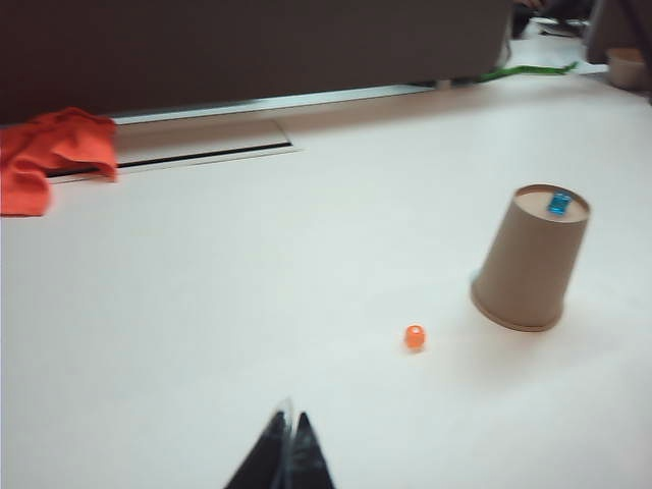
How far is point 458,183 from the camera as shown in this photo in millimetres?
540

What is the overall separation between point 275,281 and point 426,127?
392mm

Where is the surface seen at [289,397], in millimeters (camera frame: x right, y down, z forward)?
(-29, 99, 300)

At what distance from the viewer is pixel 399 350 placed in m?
0.334

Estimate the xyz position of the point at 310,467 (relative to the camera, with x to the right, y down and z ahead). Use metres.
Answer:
(-0.004, 0.038, 0.079)

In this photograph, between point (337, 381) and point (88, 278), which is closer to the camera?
point (337, 381)

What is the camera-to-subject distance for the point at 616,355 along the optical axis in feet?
1.106

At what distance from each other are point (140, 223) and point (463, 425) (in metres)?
0.345

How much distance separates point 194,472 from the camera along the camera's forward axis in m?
0.260

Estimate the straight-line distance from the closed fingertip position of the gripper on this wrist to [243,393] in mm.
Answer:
220

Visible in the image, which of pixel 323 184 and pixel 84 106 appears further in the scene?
pixel 84 106

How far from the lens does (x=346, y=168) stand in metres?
0.564

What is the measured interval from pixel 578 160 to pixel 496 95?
25.0 cm

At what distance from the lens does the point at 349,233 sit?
45.2cm

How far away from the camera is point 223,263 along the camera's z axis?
0.410 meters

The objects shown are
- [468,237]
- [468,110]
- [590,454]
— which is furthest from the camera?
[468,110]

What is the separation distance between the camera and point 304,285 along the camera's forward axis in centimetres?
38.8

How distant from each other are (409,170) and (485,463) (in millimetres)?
366

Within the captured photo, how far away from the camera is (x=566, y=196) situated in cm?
33.3

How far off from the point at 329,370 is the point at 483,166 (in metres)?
0.369

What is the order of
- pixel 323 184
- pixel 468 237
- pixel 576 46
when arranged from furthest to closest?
pixel 576 46 → pixel 323 184 → pixel 468 237

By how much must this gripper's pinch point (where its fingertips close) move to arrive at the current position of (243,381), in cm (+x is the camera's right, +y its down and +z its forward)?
(-5.1, 5.3, 21.5)

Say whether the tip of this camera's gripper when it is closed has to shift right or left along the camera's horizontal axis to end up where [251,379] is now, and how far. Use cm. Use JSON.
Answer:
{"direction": "left", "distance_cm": 4.7}

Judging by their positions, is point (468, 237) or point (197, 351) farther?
point (468, 237)

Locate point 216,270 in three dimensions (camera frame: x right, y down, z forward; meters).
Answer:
(-0.103, 0.021, 0.401)

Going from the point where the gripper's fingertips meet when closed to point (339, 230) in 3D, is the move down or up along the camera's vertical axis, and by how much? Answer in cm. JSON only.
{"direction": "up", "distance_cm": 5.3}

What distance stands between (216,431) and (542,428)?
0.200m
